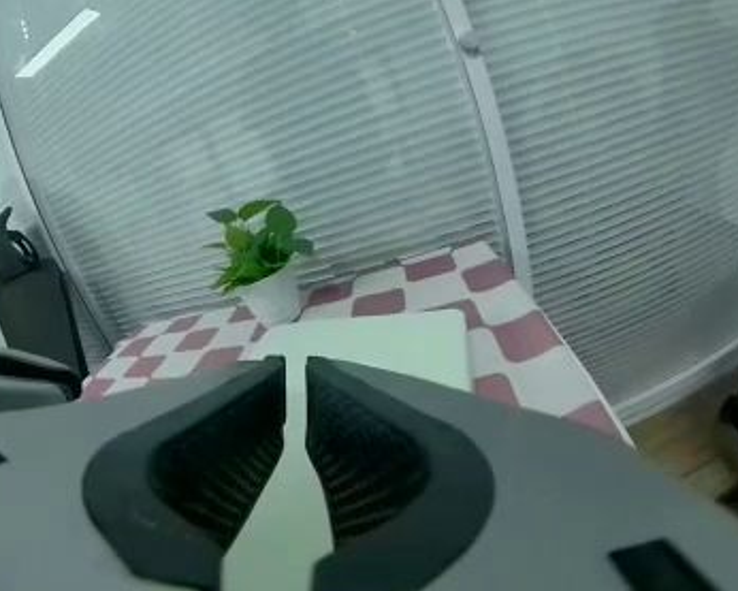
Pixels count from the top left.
**Question:** Please tell me the depth of the spot at pixel <233, 169> as seen from the camera. Give it in cm. Roughly is fine.
**Answer:** Estimated at 55cm.

**Question:** Please tell me the depth of the spot at pixel <557, 410> as seen from the camera. Give it in cm. Roughly is fine.
**Answer:** Estimated at 28cm.

**Question:** Please tell me the depth of the spot at pixel <412, 316> as seen from the camera. Give it in cm. Roughly is fine.
**Answer:** Estimated at 37cm.

**Question:** Please tell me the depth of the spot at pixel <90, 242> as seen from the camera. Give it in cm. Roughly is fine.
**Answer:** Estimated at 64cm.

**Question:** Please tell me the depth of the spot at pixel <15, 278> as seen from the camera. Give it in cm. Roughly is fine.
**Answer:** Estimated at 59cm.

